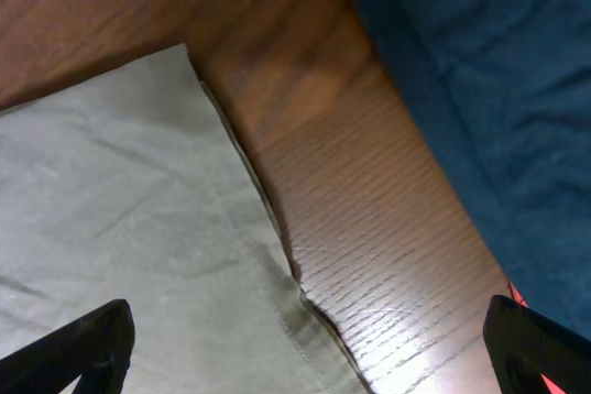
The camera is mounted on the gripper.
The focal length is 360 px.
The sideways correction needed to align the end effector with the dark navy blue cloth at (525, 76) is ten centimetres right.
In image space, the end effector points at the dark navy blue cloth at (525, 76) after moving up.
The depth of the dark navy blue cloth at (525, 76) is sixteen centimetres.
